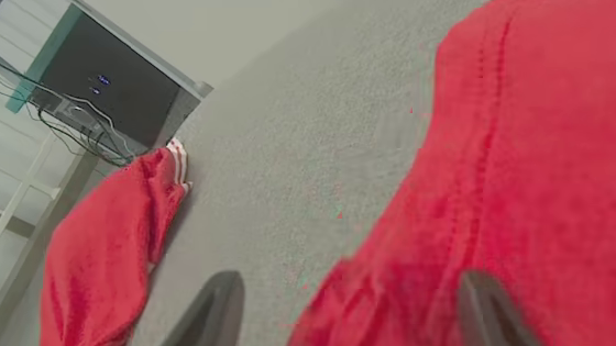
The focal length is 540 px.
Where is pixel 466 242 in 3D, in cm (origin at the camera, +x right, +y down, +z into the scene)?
(3.5, 1.5, 11.7)

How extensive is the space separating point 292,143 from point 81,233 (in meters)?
0.17

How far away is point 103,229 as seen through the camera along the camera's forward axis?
37.8 cm

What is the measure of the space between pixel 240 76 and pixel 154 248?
0.21m

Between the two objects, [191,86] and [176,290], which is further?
[191,86]

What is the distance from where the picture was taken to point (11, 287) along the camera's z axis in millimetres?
2596

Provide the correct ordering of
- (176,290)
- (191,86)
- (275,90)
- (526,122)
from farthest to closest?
(191,86) → (275,90) → (176,290) → (526,122)

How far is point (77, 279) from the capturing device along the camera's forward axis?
1.235 ft

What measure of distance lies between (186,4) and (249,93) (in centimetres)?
57.9

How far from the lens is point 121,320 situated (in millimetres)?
344

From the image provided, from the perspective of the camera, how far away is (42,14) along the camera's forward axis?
2745 millimetres

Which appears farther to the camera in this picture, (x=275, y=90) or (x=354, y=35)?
(x=275, y=90)

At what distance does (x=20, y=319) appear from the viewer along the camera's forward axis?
2457 millimetres

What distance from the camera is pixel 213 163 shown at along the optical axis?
1.322 ft

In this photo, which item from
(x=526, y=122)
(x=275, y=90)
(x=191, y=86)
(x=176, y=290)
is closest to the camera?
(x=526, y=122)

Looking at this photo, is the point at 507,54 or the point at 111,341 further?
the point at 111,341

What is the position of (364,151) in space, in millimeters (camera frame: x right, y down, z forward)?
(25, -9, 240)

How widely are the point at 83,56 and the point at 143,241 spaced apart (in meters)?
1.87

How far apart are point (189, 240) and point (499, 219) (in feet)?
0.86

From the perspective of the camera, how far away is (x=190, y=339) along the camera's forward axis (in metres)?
0.09

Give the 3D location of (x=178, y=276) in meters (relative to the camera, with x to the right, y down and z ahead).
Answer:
(-0.078, 0.063, 0.331)

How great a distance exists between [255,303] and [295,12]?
712 mm

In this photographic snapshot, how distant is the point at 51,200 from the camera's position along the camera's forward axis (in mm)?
2733
